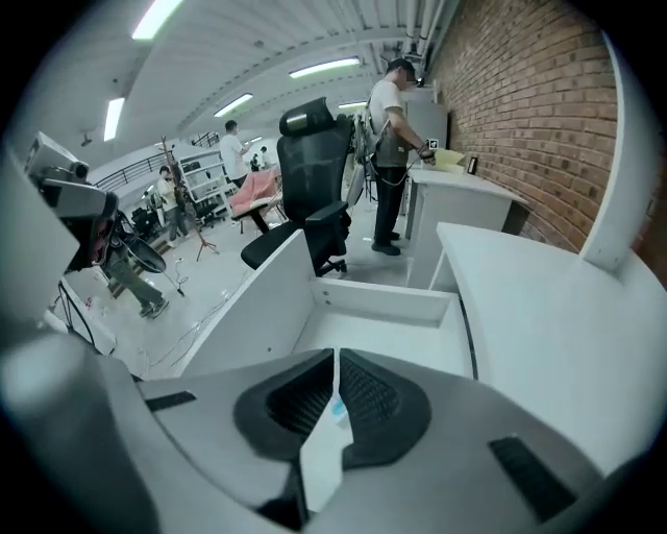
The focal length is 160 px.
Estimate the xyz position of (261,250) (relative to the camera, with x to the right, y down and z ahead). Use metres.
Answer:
(-0.402, -0.102, 0.789)

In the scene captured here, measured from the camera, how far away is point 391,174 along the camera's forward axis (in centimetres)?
100.6

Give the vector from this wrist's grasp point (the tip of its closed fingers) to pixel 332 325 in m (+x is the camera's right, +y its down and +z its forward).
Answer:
(-0.001, 0.065, 0.216)

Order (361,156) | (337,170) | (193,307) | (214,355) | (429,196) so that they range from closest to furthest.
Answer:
(214,355)
(429,196)
(337,170)
(361,156)
(193,307)

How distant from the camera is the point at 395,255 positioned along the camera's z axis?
1403 millimetres

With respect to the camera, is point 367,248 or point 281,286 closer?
point 281,286

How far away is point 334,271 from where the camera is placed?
4.315ft

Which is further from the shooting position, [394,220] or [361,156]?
[394,220]

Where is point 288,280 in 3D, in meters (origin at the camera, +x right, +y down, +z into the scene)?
(-0.081, 0.017, 0.257)

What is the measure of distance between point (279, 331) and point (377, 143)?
4.094ft

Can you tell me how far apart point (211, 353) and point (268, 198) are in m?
2.074

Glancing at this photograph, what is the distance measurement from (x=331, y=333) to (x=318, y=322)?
39mm

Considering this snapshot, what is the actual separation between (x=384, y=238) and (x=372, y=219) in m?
0.785

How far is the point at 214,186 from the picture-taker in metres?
3.257

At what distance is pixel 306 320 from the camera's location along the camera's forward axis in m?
0.334

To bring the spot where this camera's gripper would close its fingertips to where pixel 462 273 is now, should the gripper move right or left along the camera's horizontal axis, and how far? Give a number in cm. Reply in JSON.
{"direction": "right", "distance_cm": 13.4}

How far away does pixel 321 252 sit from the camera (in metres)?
0.690

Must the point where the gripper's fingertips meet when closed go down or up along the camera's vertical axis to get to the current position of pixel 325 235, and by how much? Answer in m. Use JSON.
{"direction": "up", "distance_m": 0.231}

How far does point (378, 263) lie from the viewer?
134.0cm

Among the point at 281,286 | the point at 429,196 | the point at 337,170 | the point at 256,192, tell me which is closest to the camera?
the point at 281,286

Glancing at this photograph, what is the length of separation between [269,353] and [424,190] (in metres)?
0.855

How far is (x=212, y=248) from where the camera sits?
80.48 inches

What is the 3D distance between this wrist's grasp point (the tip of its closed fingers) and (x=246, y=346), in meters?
0.136

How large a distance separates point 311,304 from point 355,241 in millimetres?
1398

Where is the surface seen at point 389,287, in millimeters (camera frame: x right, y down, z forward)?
(101, 33, 293)

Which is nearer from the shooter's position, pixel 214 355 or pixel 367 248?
pixel 214 355

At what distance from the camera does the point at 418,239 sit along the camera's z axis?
80.1 centimetres
